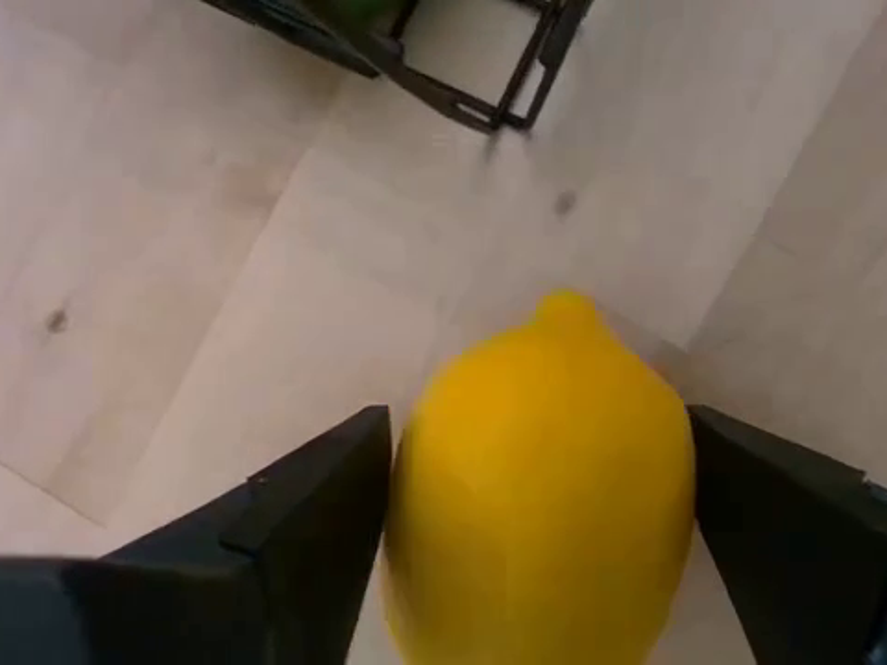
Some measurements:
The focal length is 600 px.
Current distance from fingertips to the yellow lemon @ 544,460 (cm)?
Approximately 3 cm
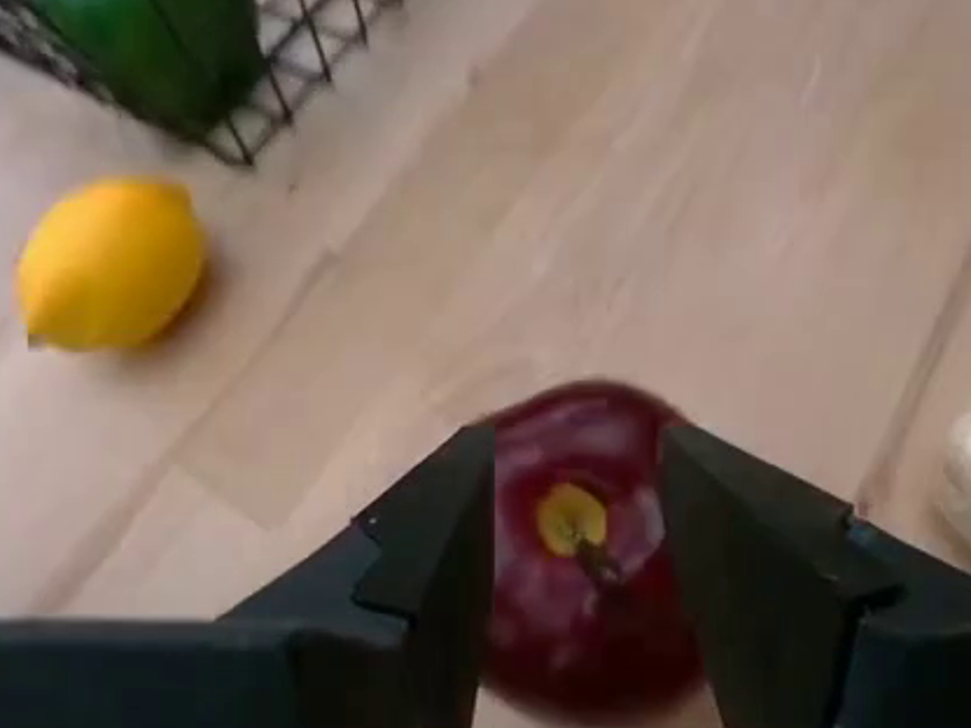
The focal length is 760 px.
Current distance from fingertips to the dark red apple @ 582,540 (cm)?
Approximately 3 cm
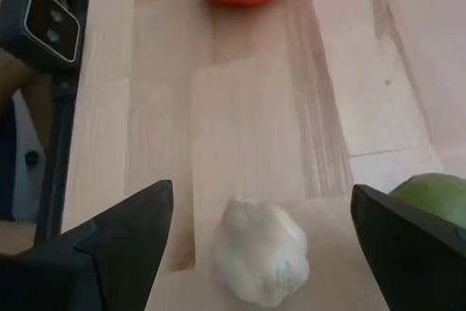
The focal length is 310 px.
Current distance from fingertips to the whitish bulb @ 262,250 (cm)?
Approximately 4 cm
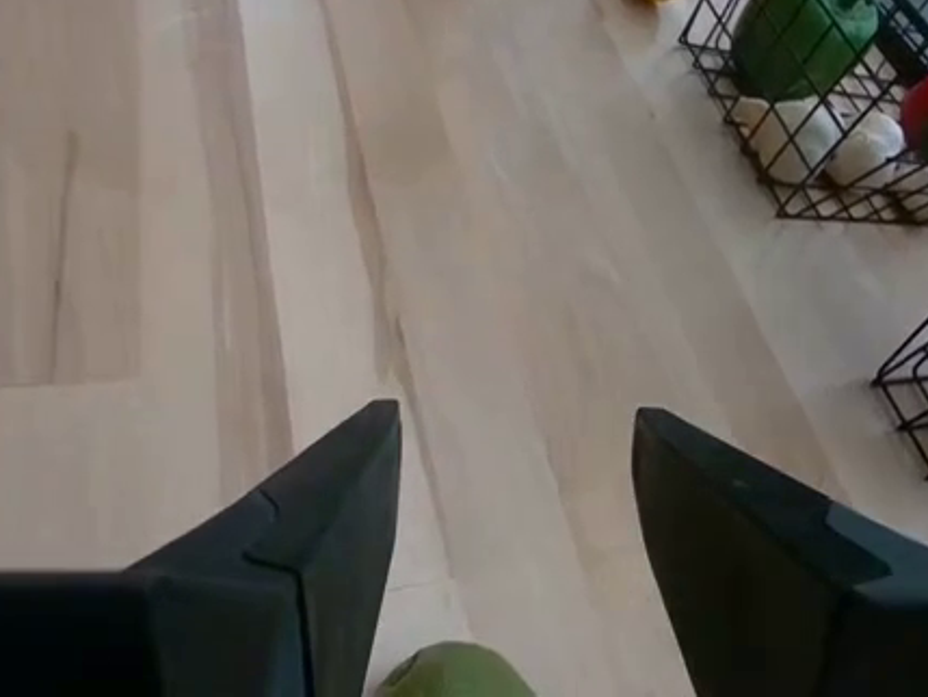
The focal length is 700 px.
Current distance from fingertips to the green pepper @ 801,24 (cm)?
Approximately 42 cm
